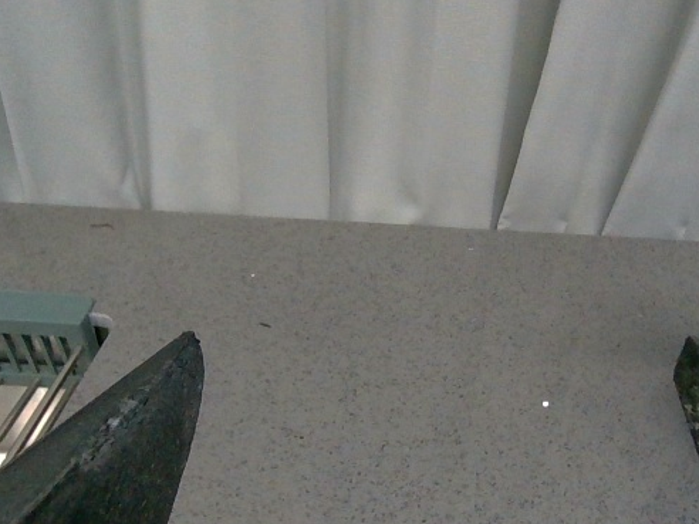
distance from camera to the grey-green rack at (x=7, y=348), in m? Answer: 0.511 m
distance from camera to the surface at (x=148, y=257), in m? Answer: 0.607 m
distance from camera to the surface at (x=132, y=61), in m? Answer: 0.606 m
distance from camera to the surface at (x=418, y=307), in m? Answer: 0.542 m
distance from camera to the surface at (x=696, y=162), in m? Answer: 0.590 m
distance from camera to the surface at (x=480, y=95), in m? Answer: 0.579 m
